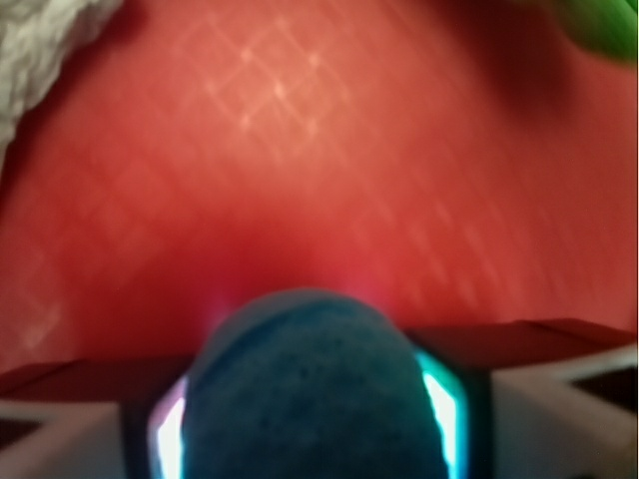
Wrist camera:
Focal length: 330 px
The 3D distance between the spot at pixel (367, 151) and the spot at pixel (496, 48) comes to 38 mm.
The scene depth at the spot at pixel (135, 268) is 63 mm.
The actual distance between the spot at pixel (232, 121) and the spot at pixel (571, 157) is close to 80 mm.
